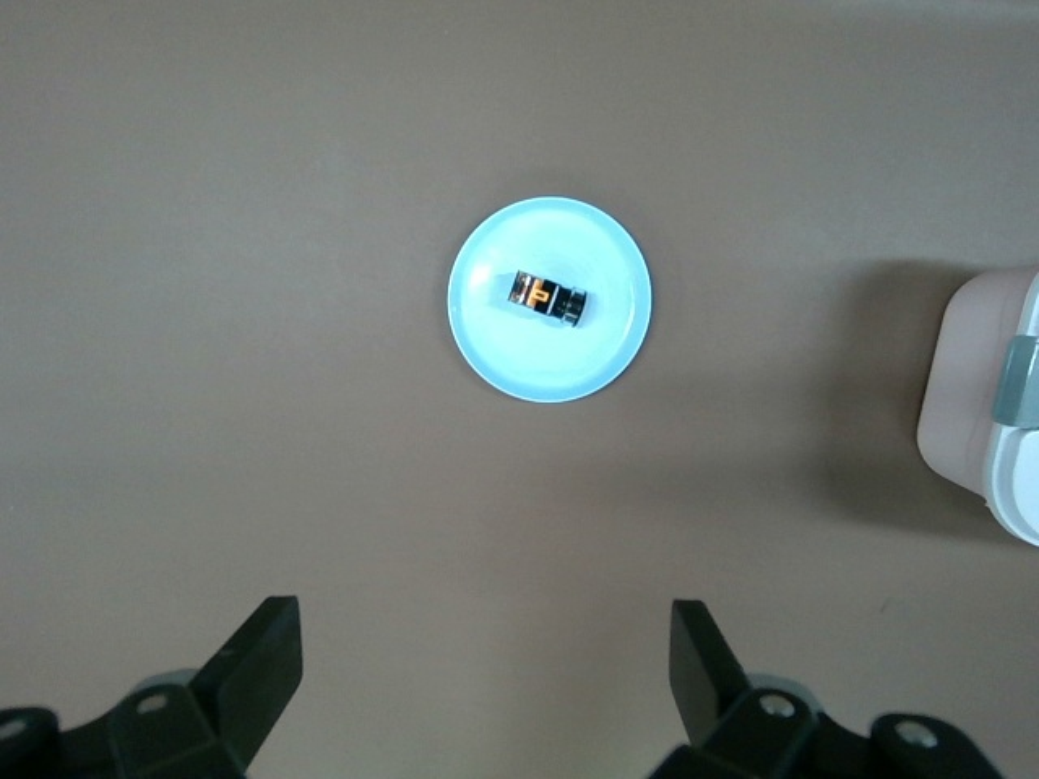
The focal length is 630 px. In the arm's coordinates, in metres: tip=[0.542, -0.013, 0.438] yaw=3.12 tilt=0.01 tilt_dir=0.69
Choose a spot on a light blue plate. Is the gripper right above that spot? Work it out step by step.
Light blue plate: pixel (486, 333)
Spot straight below the gripper: (519, 416)
Error right in the image ≈ -0.030 m
Error up in the image ≈ 0.079 m
Image right, in the arm's axes = (cos(yaw), sin(yaw)) = (cos(3.12), sin(3.12)) = (-1.000, 0.022)
Image up, in the arm's axes = (-sin(yaw), cos(yaw)) = (-0.022, -1.000)
Move = error right × image right + error up × image up = -0.030 × (-1.000, 0.022) + 0.079 × (-0.022, -1.000) = (0.028, -0.080) m
Goal = tip + move = (0.542, -0.013) + (0.028, -0.080) = (0.570, -0.093) m
Length of the move = √(0.028² + (-0.080)²) = 0.085 m
Lined up (within 0.02 m)? 0.085 ≥ 0.02, so no
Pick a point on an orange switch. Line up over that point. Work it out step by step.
Orange switch: pixel (549, 297)
Spot straight below the gripper: (519, 416)
Error right in the image ≈ 0.030 m
Error up in the image ≈ 0.110 m
Image right, in the arm's axes = (cos(yaw), sin(yaw)) = (cos(3.12), sin(3.12)) = (-1.000, 0.022)
Image up, in the arm's axes = (-sin(yaw), cos(yaw)) = (-0.022, -1.000)
Move = error right × image right + error up × image up = 0.030 × (-1.000, 0.022) + 0.110 × (-0.022, -1.000) = (-0.032, -0.109) m
Goal = tip + move = (0.542, -0.013) + (-0.032, -0.109) = (0.510, -0.122) m
Length of the move = √((-0.032)² + (-0.109)²) = 0.114 m
Lined up already (within 0.02 m)? 0.114 ≥ 0.02, so no
